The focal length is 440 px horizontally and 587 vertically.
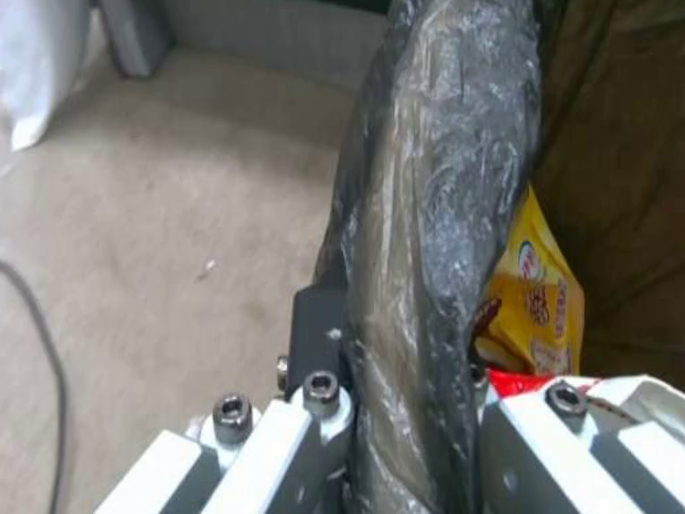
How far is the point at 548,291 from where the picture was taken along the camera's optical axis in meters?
0.256

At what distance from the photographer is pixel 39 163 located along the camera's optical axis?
0.695 metres

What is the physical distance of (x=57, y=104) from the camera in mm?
718

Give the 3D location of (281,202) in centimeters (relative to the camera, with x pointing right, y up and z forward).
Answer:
(-9.4, 6.2, 66.0)

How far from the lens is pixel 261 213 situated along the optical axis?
650 mm

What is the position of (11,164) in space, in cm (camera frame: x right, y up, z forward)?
(-55.7, 11.7, 69.4)

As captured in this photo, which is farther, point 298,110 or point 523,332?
point 298,110

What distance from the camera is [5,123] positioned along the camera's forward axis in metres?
0.740

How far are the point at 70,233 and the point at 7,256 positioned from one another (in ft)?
0.301

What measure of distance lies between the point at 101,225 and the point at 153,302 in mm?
149

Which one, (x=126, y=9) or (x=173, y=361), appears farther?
(x=126, y=9)

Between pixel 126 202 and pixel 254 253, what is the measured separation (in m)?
0.224

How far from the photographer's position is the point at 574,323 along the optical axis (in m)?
0.263

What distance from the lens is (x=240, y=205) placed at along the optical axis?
658 millimetres

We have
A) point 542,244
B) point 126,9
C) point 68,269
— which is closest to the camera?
point 542,244

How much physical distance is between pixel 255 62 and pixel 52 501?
0.617 m

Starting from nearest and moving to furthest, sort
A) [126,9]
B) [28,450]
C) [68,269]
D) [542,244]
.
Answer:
[542,244], [28,450], [68,269], [126,9]

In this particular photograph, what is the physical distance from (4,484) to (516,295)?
55.3 cm

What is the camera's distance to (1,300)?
0.571 metres

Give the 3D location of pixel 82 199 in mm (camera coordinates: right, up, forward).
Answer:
(-411, 68, 661)

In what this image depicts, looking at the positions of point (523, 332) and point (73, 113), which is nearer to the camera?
point (523, 332)

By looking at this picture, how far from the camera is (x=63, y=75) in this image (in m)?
0.703

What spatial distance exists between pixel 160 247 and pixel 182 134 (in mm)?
185
